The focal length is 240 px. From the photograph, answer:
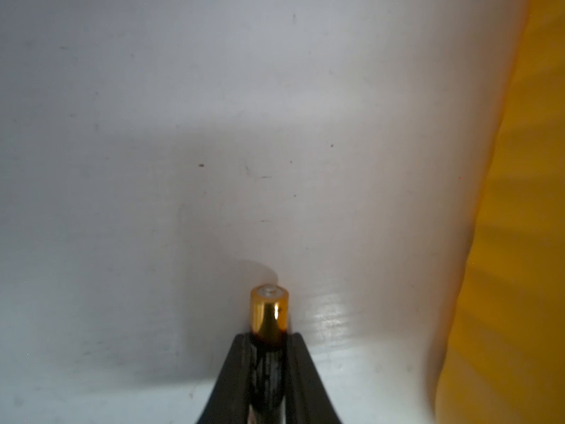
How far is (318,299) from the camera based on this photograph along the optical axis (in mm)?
96

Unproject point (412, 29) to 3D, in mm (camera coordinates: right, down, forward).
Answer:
(44, -58, 83)

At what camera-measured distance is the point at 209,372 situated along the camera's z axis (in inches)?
3.76

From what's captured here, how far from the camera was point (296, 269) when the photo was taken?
0.307ft

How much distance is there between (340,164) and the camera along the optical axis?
0.287 ft

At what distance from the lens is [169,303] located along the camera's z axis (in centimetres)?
9.0

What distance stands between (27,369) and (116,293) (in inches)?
1.74

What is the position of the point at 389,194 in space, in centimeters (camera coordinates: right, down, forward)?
(3.9, -0.6, 9.1)

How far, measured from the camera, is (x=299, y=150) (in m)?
0.085

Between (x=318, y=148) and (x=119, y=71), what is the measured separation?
71mm

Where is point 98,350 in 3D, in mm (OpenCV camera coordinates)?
(-71, 50, 89)

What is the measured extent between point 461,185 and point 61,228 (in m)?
0.146

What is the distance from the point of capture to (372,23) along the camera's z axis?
0.266 ft

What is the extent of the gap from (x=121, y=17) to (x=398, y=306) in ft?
0.457

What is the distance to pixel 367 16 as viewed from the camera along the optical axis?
8.1 centimetres

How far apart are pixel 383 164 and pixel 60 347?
13.6 centimetres

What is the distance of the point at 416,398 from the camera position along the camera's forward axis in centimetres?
10.8

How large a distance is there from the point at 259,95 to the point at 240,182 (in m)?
0.028
